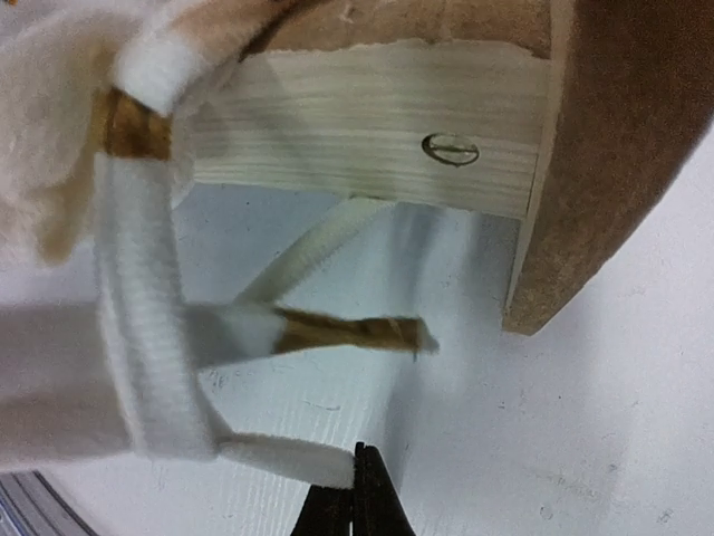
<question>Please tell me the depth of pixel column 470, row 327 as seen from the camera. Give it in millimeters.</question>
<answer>145</answer>
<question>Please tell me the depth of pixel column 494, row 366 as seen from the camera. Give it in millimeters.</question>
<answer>138</answer>
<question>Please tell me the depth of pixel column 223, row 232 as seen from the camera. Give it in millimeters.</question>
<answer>203</answer>
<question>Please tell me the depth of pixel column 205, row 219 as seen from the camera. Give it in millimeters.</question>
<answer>211</answer>
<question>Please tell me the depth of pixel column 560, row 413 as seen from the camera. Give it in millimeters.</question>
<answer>124</answer>
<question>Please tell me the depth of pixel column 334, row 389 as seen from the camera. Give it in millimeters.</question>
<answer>157</answer>
